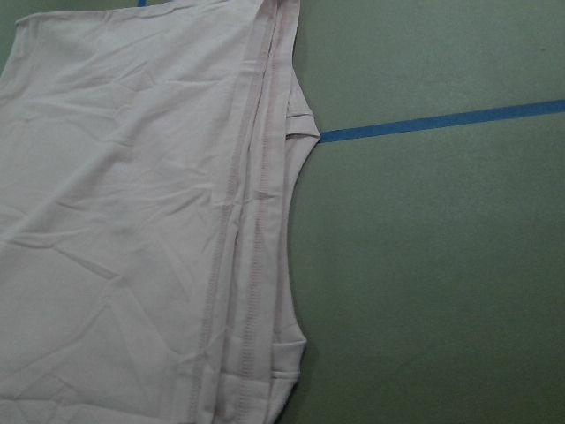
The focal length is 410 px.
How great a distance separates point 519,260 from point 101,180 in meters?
0.323

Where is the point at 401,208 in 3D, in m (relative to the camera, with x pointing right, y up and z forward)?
(0.080, 0.001, 0.279)

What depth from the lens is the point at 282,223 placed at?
29.6 centimetres

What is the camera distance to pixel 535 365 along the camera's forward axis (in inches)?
8.77

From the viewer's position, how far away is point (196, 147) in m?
0.343

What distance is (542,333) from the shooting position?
0.228 metres

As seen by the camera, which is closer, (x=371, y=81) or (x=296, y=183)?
(x=296, y=183)

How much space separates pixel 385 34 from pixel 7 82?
402 millimetres

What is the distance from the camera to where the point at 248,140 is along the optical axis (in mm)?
330

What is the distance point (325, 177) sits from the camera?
30.3 centimetres

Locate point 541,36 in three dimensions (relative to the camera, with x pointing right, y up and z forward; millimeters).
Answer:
(195, 132, 308)

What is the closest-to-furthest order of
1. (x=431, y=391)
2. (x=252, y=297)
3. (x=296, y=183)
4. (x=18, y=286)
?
(x=431, y=391), (x=252, y=297), (x=296, y=183), (x=18, y=286)

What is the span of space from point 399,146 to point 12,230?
0.331 metres

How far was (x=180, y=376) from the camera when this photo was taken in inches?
10.48

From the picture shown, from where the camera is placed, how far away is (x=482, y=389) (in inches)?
8.83

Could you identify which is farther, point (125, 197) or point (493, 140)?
point (125, 197)

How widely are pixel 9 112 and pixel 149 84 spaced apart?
0.162 metres

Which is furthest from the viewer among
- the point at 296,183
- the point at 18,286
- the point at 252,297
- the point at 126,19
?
the point at 126,19

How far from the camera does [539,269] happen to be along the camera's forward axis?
0.793ft

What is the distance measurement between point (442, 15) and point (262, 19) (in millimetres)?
162

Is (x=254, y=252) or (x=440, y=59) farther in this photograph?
(x=440, y=59)

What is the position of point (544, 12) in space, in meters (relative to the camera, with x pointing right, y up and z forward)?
(0.203, 0.154, 0.316)

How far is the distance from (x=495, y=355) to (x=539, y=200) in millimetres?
103
